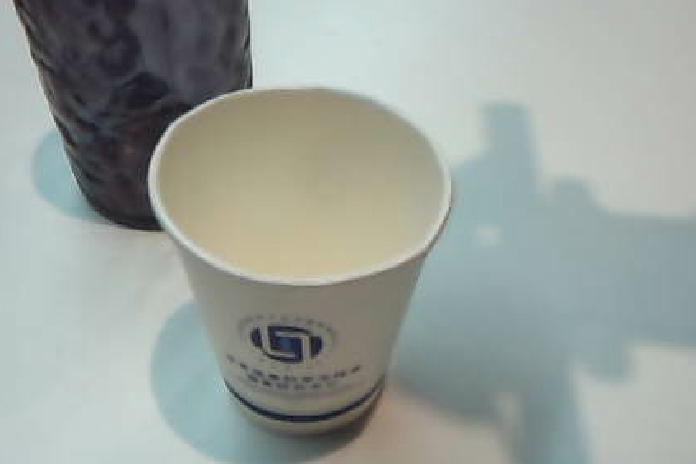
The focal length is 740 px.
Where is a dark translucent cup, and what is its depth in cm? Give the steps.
Location: (127, 53)
Edges: (40, 75), (251, 67)
Apparent size = √((251 - 40)² + (75 - 67)²) = 211 px
Physical size ≈ 7.0 cm
Distance from the camera = focal length · physical size / apparent size = 740 · 7.0 / 211 = 24.5 cm
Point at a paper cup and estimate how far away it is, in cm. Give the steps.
Location: (303, 201)
Edges: (259, 91), (381, 386)
Apparent size = √((381 - 259)² + (386 - 91)²) = 319 px
Physical size ≈ 9.1 cm
Distance from the camera = focal length · physical size / apparent size = 740 · 9.1 / 319 = 21.1 cm
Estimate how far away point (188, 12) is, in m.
0.23
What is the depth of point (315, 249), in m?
0.24
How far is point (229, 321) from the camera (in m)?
0.18
